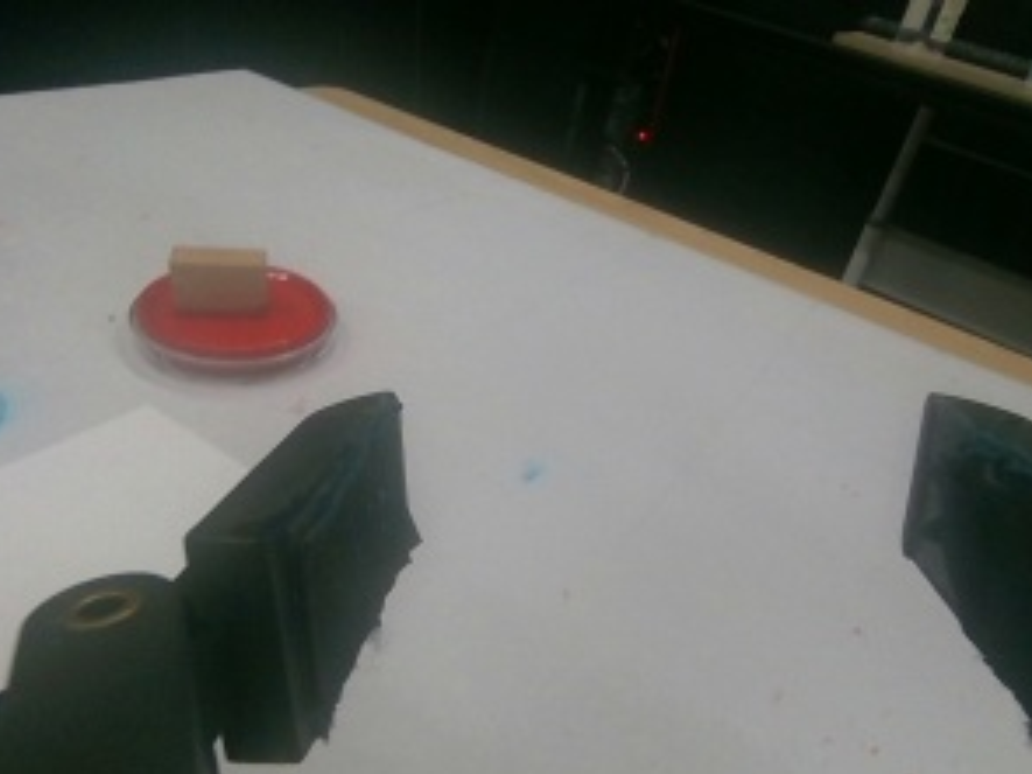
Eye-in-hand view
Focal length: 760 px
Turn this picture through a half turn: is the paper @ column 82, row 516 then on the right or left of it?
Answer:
Right
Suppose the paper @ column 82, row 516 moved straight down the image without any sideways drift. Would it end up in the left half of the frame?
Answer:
Yes
